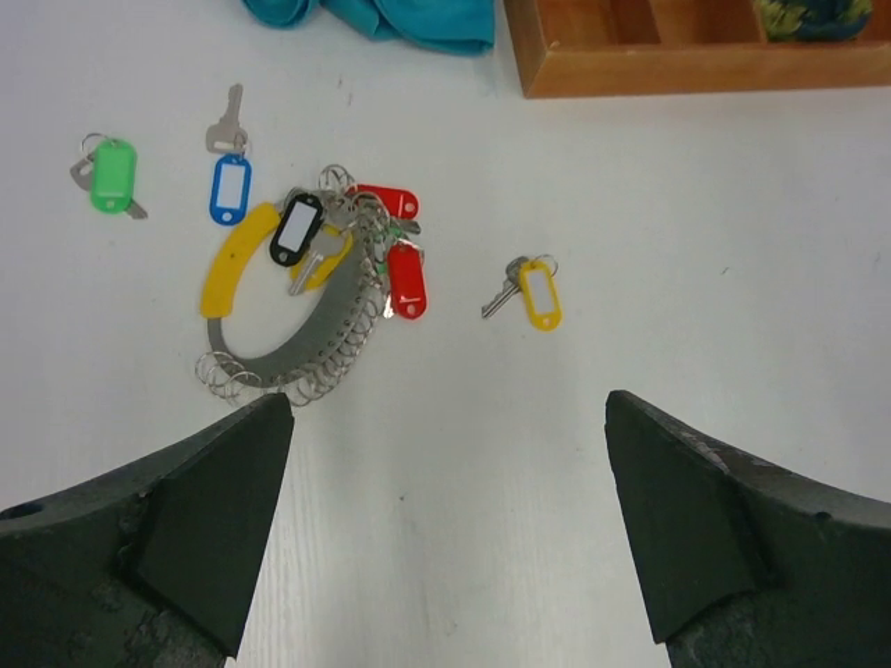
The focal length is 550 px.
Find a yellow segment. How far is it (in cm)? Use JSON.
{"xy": [217, 298], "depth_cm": 32.6}
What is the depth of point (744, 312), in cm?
39.2
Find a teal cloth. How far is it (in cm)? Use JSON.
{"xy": [453, 27], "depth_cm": 37.9}
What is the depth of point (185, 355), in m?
0.318
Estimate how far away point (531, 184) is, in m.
0.383
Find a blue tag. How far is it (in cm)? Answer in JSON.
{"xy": [230, 191], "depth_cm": 34.2}
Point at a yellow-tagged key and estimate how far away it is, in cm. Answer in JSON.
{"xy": [536, 277], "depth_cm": 36.6}
